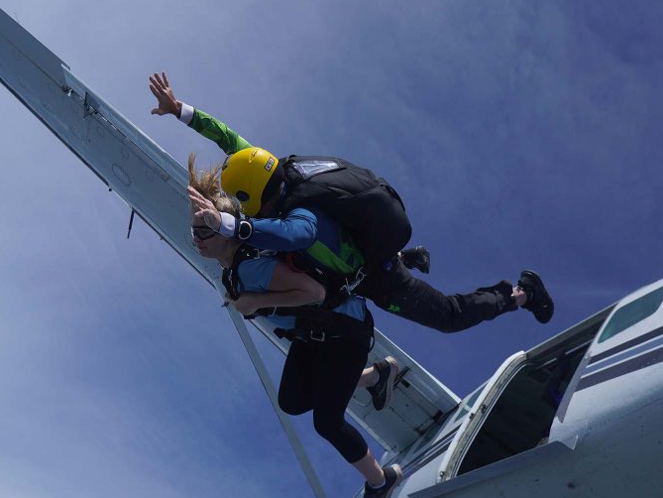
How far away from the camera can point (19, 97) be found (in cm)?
939

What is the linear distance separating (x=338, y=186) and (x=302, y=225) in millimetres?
573

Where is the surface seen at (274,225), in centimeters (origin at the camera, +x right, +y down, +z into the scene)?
(-36, -14, 442)

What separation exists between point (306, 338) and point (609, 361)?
2.07 metres

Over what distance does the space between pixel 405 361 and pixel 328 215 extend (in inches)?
127

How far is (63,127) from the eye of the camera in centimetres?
905

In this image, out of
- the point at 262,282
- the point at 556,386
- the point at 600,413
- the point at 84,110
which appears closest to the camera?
the point at 600,413

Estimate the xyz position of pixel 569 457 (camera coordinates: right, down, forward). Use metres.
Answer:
(1.40, 1.23, 4.23)

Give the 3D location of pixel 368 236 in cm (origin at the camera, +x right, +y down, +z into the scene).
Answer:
(26, -9, 519)

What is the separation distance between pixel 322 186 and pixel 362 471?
2.42 meters

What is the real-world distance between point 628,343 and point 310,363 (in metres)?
2.40

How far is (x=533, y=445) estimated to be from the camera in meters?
7.39

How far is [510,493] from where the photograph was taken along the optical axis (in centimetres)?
455

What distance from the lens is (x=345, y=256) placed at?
17.0 ft

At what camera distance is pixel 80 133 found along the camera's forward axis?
29.1 feet

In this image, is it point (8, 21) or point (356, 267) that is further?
point (8, 21)

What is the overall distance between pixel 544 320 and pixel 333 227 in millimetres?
2715

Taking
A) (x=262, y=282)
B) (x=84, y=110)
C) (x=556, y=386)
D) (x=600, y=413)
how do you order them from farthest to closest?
(x=84, y=110), (x=556, y=386), (x=262, y=282), (x=600, y=413)

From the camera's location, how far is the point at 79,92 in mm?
8668

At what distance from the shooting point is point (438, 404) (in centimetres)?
770

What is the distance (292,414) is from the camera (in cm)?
585

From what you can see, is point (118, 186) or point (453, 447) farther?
point (118, 186)

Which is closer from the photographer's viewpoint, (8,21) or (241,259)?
(241,259)
